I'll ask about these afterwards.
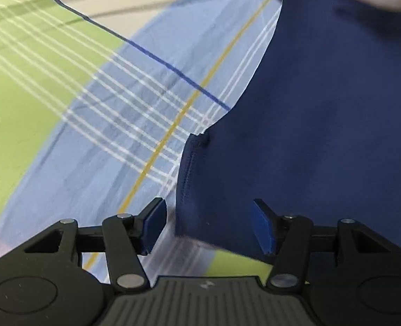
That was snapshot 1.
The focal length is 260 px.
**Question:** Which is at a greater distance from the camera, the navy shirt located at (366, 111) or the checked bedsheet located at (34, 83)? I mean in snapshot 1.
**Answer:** navy shirt

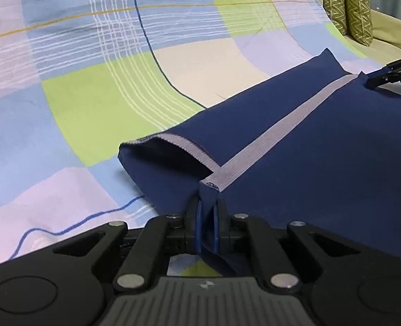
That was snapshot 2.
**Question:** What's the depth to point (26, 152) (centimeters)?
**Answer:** 24.7

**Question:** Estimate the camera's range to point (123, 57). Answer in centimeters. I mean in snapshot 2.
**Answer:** 33.6

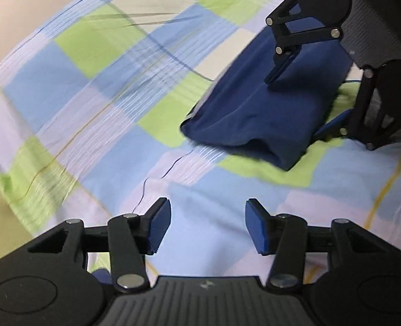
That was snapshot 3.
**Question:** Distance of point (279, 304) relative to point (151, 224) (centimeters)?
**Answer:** 6.7

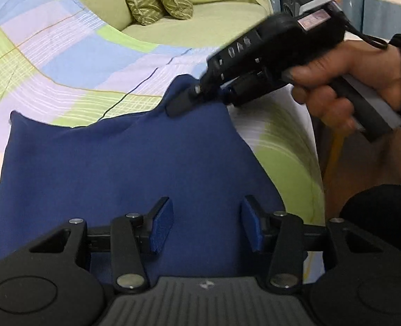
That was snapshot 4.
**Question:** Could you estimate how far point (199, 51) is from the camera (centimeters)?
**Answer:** 46.0

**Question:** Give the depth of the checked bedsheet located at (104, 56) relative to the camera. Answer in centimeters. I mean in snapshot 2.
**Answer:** 31.9

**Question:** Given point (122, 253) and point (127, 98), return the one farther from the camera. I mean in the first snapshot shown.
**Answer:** point (127, 98)

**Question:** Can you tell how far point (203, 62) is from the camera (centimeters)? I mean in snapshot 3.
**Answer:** 58.1

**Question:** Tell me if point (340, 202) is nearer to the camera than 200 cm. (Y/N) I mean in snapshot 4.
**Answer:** Y

